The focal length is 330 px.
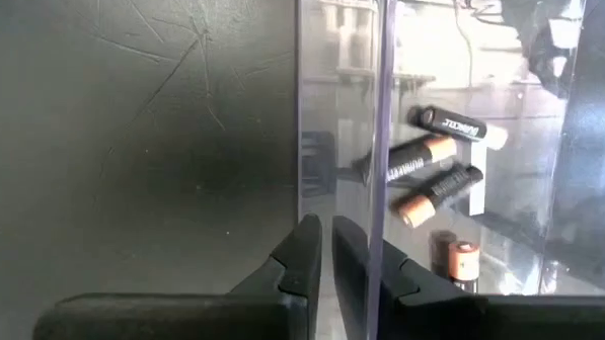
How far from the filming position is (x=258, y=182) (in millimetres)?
145

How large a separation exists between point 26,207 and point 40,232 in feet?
0.035

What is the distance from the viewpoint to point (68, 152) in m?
0.122

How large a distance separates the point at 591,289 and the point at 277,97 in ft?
0.805

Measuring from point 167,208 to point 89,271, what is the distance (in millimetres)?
41

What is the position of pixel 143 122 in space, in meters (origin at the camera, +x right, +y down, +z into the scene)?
(-0.063, -0.019, 0.127)

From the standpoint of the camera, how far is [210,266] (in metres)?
0.149

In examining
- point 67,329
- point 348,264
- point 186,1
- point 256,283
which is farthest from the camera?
point 186,1

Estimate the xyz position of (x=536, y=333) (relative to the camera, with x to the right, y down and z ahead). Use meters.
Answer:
(0.026, 0.018, 0.036)

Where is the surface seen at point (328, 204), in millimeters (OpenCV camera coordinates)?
(12, 17, 157)

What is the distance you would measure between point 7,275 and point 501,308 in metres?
0.167

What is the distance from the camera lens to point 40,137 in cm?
11.8

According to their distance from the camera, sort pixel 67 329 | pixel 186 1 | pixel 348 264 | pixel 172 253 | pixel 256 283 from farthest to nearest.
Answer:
pixel 172 253 → pixel 186 1 → pixel 348 264 → pixel 256 283 → pixel 67 329

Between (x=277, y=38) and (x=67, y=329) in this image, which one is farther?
(x=277, y=38)

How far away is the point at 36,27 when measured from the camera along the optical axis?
0.363 feet

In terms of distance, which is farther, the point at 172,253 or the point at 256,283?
the point at 172,253

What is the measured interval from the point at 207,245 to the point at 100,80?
79 mm

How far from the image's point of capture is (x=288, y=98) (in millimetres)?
141

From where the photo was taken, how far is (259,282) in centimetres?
6.1

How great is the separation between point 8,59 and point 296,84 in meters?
0.103

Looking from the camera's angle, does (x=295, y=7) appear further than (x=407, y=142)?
No

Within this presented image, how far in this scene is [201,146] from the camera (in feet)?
0.443

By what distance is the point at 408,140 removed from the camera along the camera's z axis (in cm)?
15.8
